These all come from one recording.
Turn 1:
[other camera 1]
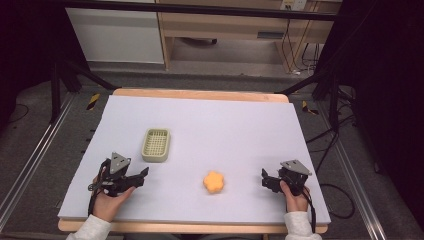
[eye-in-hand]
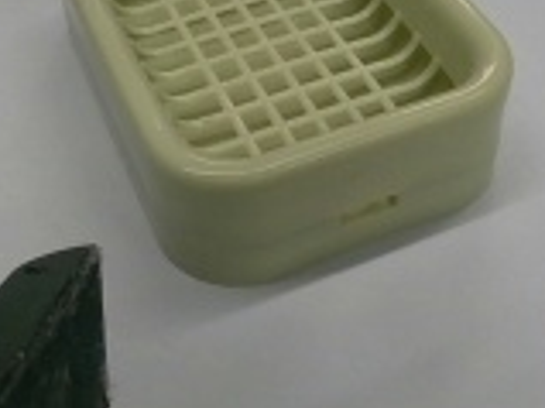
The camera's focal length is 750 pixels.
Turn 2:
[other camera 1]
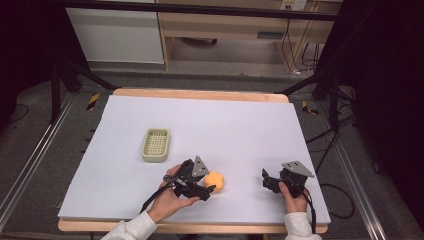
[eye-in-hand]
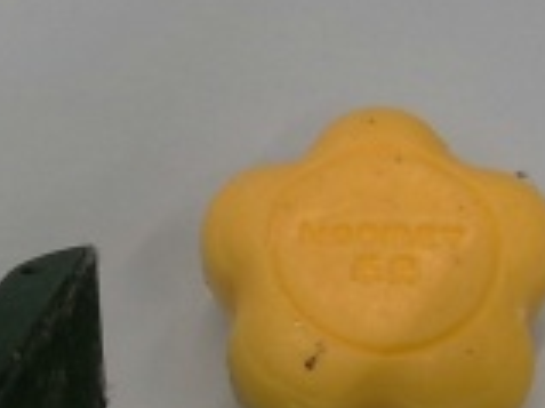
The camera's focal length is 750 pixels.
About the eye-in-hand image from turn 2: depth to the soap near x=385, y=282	123 mm.
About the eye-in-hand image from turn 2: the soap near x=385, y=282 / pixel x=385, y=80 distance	80 mm.
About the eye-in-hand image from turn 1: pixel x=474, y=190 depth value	179 mm.
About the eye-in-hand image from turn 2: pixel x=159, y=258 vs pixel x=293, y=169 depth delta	29 mm.
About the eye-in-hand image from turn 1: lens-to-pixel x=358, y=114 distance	177 mm.
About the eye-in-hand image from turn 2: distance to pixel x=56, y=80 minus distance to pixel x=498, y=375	76 mm.
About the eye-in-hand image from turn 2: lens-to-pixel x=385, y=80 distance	190 mm.
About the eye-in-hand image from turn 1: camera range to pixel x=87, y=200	184 mm.
